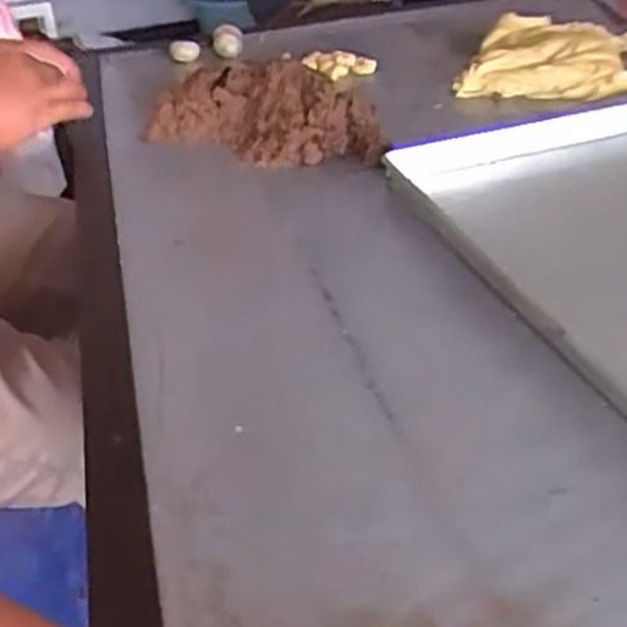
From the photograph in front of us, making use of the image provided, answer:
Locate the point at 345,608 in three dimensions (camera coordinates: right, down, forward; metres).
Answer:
(0.016, 0.145, 0.396)

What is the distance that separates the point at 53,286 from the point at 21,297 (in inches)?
1.57

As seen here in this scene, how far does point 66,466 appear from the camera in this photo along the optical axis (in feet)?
2.661

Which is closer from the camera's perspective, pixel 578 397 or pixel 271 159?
pixel 578 397

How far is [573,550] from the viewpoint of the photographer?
0.420 metres

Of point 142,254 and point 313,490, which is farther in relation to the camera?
point 142,254

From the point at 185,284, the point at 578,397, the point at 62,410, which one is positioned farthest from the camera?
the point at 62,410

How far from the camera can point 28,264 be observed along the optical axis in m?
1.013

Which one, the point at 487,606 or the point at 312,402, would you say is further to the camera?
the point at 312,402

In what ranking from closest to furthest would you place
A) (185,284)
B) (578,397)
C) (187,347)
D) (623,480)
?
1. (623,480)
2. (578,397)
3. (187,347)
4. (185,284)

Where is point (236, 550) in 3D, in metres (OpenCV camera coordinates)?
(-0.041, 0.126, 0.425)

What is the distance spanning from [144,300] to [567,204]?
1.479 feet

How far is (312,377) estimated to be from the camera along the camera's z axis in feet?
1.776

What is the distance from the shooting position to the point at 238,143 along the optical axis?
0.933m

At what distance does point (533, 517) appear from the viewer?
0.435m

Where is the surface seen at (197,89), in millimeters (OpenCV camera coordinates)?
(-127, -243, 906)

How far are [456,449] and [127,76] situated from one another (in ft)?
3.166

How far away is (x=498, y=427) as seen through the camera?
19.58 inches

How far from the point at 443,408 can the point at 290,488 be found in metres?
0.116

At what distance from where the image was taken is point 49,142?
7.427 ft

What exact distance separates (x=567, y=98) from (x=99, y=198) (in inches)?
20.84

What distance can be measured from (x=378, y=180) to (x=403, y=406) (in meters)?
0.344

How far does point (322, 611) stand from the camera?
39.5 cm
